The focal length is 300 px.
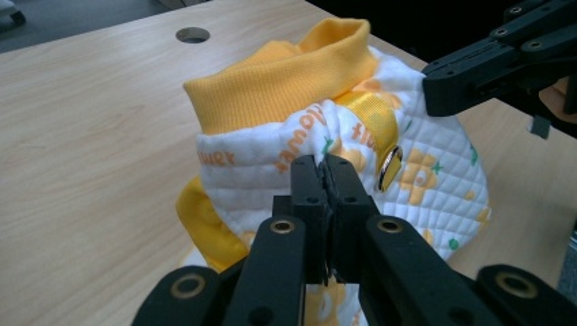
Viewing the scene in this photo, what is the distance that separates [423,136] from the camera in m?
0.16

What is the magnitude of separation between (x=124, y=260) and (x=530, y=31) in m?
0.29

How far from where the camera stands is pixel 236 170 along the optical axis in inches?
4.65

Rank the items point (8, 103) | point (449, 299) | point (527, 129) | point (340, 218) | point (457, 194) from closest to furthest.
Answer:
point (449, 299)
point (340, 218)
point (457, 194)
point (8, 103)
point (527, 129)

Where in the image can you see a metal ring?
(389, 167)

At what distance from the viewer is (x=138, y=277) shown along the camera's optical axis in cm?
21.5

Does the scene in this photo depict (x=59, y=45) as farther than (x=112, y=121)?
Yes

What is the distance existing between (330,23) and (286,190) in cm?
10.8

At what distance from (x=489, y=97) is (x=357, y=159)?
84 mm

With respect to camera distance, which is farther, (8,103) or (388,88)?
(8,103)

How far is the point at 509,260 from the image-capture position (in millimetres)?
254

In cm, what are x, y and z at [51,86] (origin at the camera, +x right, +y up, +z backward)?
(-27.1, 8.8, -33.4)

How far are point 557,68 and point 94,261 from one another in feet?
0.99

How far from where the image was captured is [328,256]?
0.08 meters

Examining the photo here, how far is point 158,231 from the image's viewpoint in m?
0.24

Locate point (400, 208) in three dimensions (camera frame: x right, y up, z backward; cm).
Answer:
(6.4, -2.6, -16.9)

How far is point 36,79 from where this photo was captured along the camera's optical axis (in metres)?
0.34

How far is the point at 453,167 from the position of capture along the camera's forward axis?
0.582 ft
